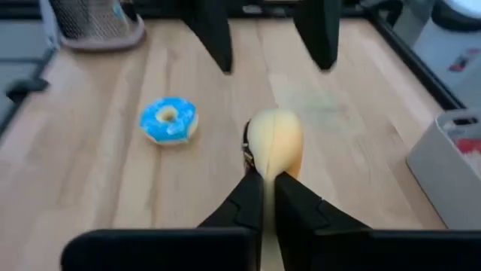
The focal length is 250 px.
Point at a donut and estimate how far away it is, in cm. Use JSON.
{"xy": [169, 117], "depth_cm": 35.6}
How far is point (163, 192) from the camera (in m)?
0.311
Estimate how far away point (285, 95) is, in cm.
43.1
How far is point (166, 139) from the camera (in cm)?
33.8
